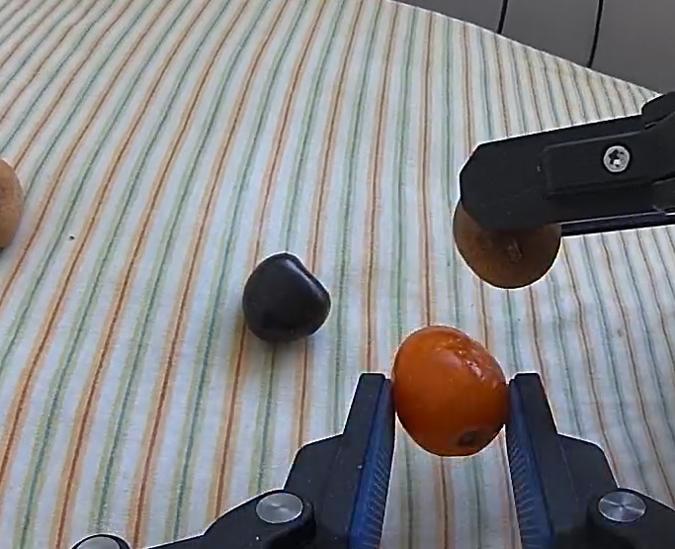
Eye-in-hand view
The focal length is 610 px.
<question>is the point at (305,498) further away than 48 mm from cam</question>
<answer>yes</answer>
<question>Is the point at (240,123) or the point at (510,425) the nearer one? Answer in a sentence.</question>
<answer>Of the two, the point at (240,123) and the point at (510,425), the one nearest the camera is the point at (510,425).</answer>
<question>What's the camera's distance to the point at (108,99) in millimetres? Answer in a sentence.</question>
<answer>Relative to the camera, the point at (108,99) sits at a depth of 216 mm.</answer>
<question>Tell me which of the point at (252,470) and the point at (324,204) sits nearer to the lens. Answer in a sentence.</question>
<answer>The nearer to the camera, of the point at (252,470) and the point at (324,204), is the point at (252,470).</answer>
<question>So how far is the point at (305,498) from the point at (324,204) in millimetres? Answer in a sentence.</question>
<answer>The straight-line distance between the point at (305,498) and the point at (324,204) is 132 mm.</answer>
